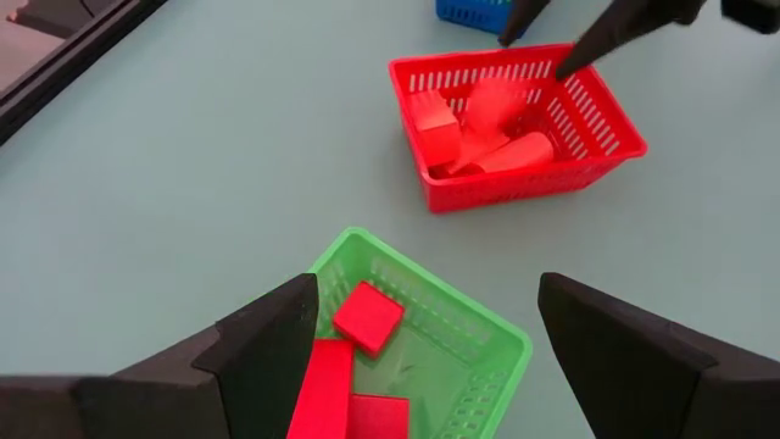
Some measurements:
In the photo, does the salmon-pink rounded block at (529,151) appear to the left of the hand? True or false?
false
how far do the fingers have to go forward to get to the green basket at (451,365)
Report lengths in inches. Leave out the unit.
3.8
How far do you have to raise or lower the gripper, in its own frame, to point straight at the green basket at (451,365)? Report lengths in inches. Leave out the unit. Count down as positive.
4.2
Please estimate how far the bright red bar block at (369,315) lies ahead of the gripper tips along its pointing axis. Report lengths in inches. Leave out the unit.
3.6
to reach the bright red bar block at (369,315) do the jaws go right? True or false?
false
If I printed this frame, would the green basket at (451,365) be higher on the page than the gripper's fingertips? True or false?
false
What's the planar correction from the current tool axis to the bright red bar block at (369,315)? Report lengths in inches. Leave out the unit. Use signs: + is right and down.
-0.9, 2.6
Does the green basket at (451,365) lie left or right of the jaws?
right
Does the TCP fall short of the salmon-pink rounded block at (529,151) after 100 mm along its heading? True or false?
true
